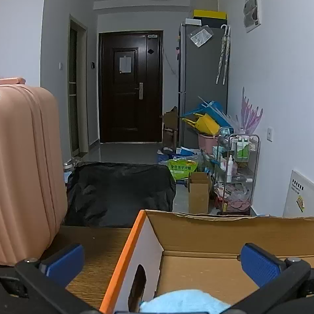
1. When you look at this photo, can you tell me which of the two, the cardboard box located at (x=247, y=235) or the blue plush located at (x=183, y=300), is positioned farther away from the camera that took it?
That would be the cardboard box.
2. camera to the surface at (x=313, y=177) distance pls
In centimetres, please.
Estimated at 104.9 cm.
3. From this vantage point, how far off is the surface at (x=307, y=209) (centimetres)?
Estimated at 104.8 cm.
